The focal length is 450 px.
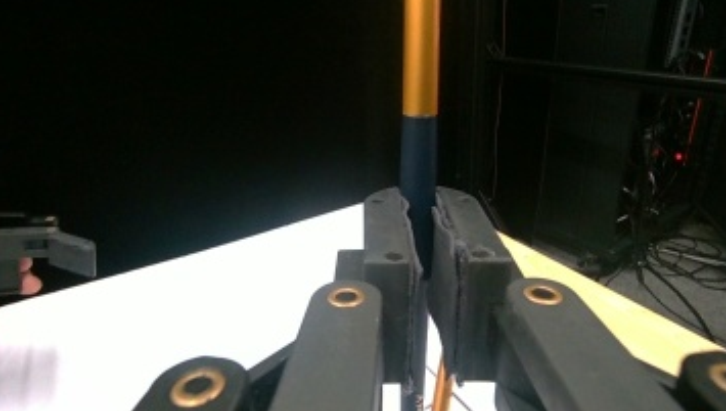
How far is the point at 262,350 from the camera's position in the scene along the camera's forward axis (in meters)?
0.369

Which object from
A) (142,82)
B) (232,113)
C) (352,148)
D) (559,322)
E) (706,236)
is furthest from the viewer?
(706,236)

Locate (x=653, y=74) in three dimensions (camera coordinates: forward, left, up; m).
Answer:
(0.954, -0.645, 0.291)

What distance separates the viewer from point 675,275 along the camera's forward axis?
1.556 m

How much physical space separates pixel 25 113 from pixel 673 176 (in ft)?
6.757

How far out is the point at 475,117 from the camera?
134.6 centimetres

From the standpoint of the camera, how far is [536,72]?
1186mm

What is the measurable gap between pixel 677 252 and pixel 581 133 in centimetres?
65.5

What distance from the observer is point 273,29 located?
40.13 inches

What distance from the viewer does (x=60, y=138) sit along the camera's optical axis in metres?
0.875

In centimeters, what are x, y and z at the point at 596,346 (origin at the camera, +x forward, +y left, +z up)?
(5.6, -3.0, -1.8)

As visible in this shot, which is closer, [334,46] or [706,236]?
[334,46]

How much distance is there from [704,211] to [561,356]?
85.35 inches

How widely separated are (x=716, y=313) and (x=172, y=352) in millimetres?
1624

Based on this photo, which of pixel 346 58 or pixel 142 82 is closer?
pixel 142 82

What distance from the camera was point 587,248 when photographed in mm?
1587

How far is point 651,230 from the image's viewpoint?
1.662 m

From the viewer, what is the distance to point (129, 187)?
96.8cm

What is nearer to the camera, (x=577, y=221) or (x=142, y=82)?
(x=142, y=82)

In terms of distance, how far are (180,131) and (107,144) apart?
14.4 cm

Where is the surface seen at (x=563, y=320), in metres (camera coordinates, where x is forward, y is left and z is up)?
(0.061, -0.028, -0.016)

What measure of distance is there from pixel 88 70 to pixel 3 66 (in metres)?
0.128

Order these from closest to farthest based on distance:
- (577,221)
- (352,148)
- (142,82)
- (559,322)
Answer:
(559,322) → (142,82) → (352,148) → (577,221)
